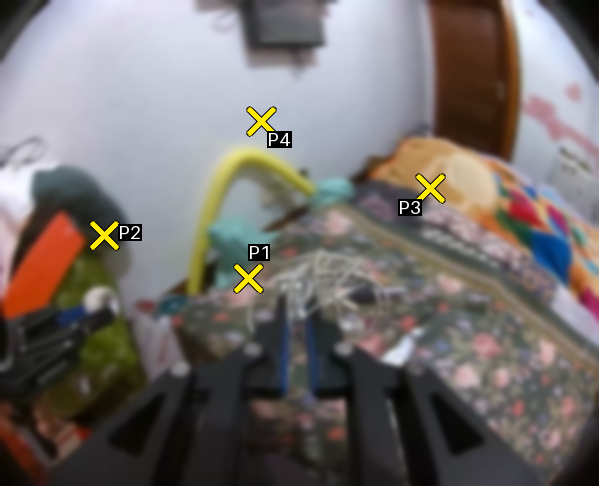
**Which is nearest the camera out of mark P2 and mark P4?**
mark P2

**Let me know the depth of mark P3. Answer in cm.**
around 48.0 cm

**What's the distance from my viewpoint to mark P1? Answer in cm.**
around 40.3 cm

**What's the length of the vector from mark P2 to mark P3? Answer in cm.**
around 93.1 cm

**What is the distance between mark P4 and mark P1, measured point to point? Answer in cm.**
around 79.6 cm

